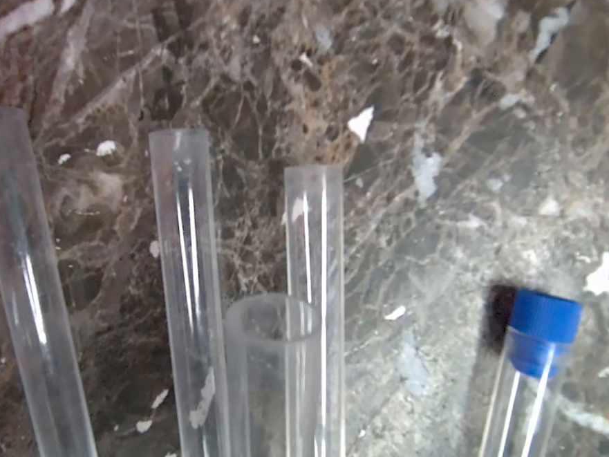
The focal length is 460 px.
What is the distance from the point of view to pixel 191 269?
129 mm

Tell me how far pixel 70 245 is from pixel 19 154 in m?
0.03

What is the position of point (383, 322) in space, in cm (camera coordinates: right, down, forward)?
(2.2, 2.6, 13.5)

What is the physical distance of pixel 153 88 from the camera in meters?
0.13

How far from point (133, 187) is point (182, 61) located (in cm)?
3.5

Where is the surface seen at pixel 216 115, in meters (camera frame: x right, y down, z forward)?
(-0.025, -0.029, 0.128)

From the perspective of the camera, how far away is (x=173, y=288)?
0.13m

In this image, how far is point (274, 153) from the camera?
130 millimetres

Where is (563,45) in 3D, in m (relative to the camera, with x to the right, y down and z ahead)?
(0.067, -0.045, 0.134)

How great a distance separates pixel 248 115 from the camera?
0.422 ft

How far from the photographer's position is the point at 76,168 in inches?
4.95

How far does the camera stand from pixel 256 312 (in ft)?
0.43

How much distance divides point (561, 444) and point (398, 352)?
5.6cm

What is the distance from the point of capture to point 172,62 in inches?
4.97

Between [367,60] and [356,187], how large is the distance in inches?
1.24

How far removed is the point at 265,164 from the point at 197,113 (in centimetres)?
2.3

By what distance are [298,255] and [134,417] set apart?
6.6 centimetres

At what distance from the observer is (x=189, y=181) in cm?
12.6
